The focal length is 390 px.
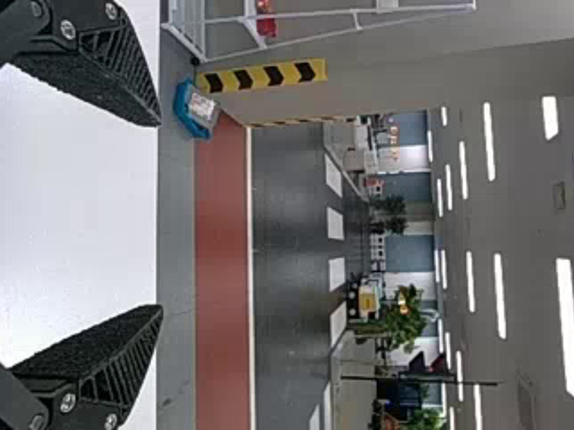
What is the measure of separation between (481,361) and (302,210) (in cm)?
503.5

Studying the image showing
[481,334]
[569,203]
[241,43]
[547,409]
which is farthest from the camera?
[481,334]

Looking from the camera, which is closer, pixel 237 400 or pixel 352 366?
pixel 237 400

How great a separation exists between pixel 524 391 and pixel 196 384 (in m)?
4.466

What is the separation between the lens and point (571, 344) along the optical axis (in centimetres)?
333.1

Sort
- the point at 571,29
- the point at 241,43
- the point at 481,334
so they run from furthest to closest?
1. the point at 481,334
2. the point at 241,43
3. the point at 571,29

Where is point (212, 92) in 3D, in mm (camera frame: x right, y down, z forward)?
(-459, -765, 2451)

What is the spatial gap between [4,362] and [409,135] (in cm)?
1150.8

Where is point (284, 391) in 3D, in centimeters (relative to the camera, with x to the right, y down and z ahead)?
(-2.2, 174.4, 384.7)

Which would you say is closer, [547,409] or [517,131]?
[547,409]

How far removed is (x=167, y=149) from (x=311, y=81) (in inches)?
35.55

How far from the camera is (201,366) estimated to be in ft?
7.578

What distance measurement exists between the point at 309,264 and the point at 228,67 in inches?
130.83

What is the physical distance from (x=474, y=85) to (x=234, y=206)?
5.958 feet

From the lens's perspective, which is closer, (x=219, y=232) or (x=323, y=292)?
(x=219, y=232)

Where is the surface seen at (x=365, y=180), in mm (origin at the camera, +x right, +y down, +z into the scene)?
(2371, -1058, 11666)

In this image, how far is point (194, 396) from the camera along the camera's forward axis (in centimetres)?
221.6

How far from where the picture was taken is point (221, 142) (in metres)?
2.753

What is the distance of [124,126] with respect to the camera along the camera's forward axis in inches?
20.96

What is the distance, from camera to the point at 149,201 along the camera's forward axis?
1.889 feet

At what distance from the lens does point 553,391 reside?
3.819m

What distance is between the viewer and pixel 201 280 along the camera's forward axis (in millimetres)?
2363

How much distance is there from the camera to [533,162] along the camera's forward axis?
165.70 inches
